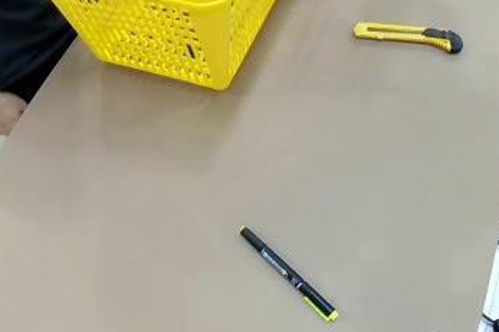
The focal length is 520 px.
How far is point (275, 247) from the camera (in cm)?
53.3
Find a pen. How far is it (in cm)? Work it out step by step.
Position in the image: (275, 260)
Endpoints: (242, 227), (334, 318)
Size in pixels = √((334 − 242)² + (318 − 227)²) = 129 px
Real size ≈ 13.2 cm
Distance from the camera = focal length × real size / size in pixels = 520 × 13.2 / 129 = 53.2 cm
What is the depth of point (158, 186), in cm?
57.3
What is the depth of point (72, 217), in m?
0.565
